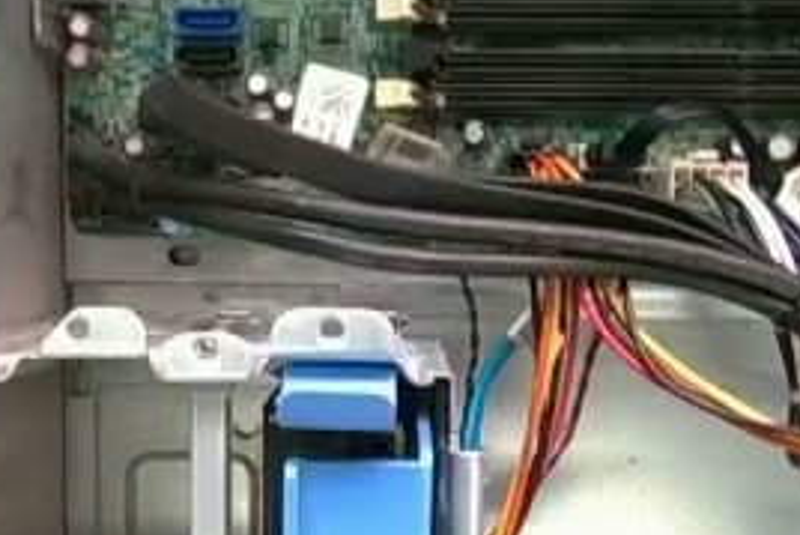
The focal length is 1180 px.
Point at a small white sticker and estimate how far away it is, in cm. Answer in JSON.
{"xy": [329, 103], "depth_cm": 23.7}
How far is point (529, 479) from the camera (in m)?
0.26
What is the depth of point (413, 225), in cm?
23.6
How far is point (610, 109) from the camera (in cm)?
29.7
